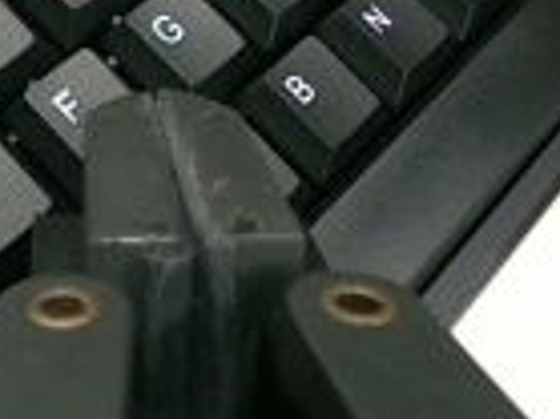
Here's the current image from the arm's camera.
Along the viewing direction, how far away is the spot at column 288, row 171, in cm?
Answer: 12.3
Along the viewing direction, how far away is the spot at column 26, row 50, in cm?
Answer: 11.3
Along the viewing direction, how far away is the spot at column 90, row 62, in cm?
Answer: 11.6
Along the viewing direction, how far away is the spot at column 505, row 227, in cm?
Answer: 13.9
